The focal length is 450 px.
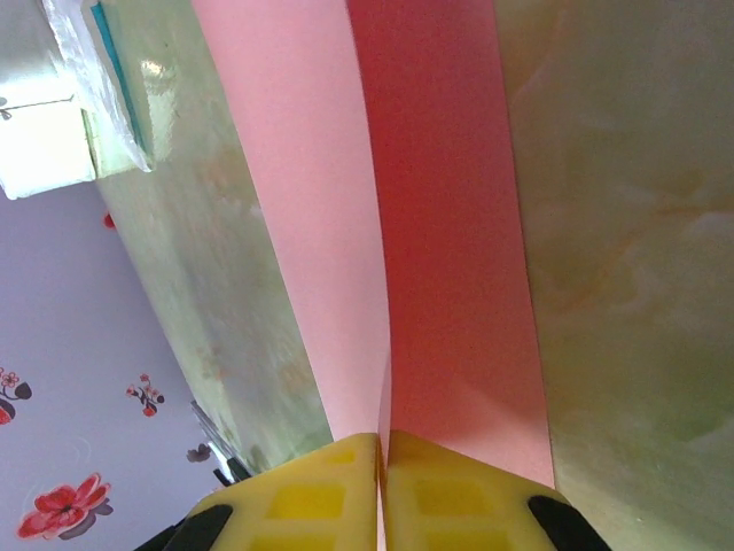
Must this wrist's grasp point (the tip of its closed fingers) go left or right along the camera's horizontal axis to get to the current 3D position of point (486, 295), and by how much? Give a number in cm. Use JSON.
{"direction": "right", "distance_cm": 2.1}

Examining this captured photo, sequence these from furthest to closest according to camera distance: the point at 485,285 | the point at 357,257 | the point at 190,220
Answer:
the point at 190,220 → the point at 357,257 → the point at 485,285

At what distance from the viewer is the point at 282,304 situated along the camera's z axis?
18.8 centimetres

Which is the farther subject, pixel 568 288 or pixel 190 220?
pixel 190 220

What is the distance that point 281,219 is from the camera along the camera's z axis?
0.498 feet

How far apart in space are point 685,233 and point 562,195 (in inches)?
0.68

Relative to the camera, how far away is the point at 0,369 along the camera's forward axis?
1.983 ft

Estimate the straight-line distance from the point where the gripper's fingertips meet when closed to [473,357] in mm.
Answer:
28

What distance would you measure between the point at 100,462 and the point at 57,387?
132mm

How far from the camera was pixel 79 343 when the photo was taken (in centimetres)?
65.4

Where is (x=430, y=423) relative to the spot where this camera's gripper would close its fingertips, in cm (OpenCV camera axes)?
(1.3, -0.2, 1.3)

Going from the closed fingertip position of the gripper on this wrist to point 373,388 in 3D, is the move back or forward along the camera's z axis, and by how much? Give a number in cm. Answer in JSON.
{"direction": "forward", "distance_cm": 5.2}

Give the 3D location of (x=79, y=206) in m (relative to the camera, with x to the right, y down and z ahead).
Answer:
(-0.429, -0.104, 0.653)

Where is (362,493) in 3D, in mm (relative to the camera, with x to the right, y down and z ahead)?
(-1, 32, 66)

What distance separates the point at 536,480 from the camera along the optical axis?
9.8cm

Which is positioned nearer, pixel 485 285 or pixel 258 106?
pixel 485 285

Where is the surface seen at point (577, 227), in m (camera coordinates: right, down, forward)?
(0.032, -0.007, 0.068)

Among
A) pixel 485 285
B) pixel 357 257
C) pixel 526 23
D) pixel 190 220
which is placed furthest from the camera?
pixel 190 220

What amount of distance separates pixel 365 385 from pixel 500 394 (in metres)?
0.064

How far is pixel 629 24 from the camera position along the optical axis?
0.052 metres

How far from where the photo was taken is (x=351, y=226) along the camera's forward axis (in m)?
0.116

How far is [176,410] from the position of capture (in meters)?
0.729

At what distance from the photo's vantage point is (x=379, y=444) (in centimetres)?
8.3

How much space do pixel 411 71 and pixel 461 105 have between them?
0.040ft

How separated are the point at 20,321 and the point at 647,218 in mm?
768

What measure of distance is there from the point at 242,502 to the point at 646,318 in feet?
0.212

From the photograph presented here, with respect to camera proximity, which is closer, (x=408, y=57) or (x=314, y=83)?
(x=408, y=57)
